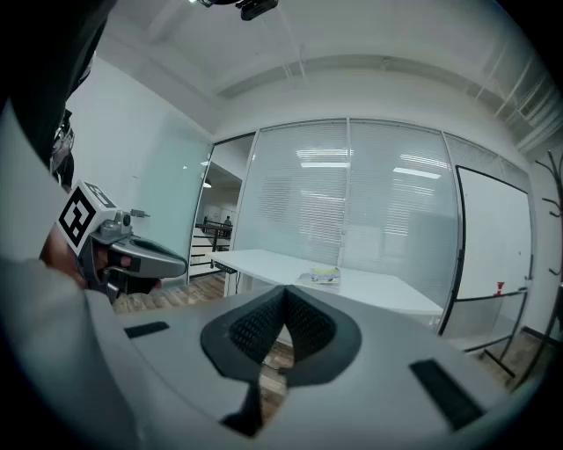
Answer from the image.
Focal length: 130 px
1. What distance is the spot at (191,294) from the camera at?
149.7 centimeters
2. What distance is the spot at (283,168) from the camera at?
130.1 centimeters
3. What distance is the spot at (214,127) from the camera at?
181.2 centimeters
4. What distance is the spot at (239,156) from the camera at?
256.2 centimeters
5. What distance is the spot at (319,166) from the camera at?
115.8 centimeters
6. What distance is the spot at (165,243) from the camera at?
145.5 centimeters
